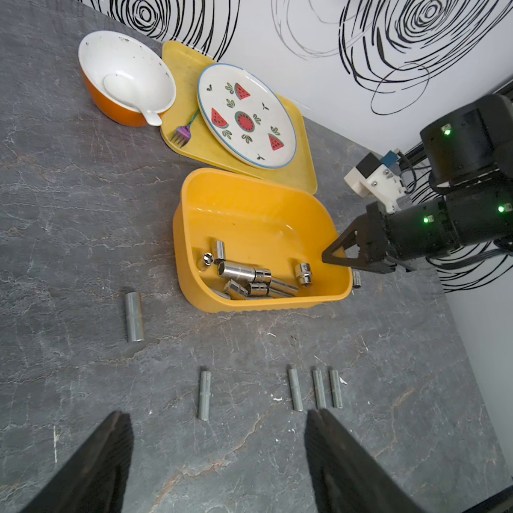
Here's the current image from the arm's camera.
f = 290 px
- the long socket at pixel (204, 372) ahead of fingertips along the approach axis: 7 inches
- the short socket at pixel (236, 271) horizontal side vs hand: right
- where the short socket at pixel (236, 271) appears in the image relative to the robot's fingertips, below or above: above
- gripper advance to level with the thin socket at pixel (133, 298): 7 inches
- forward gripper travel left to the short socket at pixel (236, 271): 10 inches
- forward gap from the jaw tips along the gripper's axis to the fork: 16 inches
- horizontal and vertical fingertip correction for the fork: left: 2 inches and up: 2 inches
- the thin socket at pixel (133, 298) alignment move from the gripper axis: left: 3 inches and down: 3 inches
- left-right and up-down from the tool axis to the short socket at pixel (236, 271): right: 1 inch and down: 4 inches
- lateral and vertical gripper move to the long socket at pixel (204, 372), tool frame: left: 1 inch and down: 6 inches
